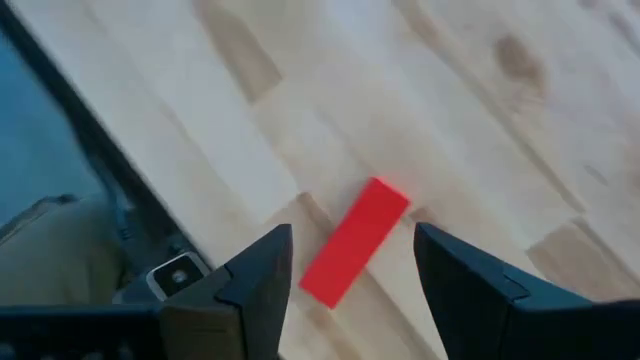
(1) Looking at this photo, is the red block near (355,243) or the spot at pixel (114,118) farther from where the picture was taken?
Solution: The spot at pixel (114,118) is further away.
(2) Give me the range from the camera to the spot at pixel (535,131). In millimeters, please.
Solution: I'd say 202 mm.
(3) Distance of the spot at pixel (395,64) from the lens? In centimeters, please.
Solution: It's 21.2 cm away.
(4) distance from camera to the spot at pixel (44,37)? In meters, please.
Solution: Around 0.253 m.
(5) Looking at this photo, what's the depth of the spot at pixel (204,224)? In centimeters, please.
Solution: Roughly 24.4 cm from the viewpoint.
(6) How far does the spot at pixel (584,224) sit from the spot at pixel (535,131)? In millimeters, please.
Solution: 66 mm
